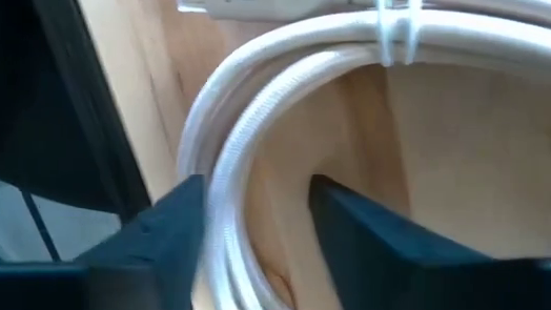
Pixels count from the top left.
Input: For alignment with the white coil at (229, 181), how much vertical motion in the tool frame does the gripper need (metres)?
Output: Moving 0.011 m up aligns it.
Input: Tell me whether the white coil at (229, 181) is left or right of the end effector.
Output: Should be left.
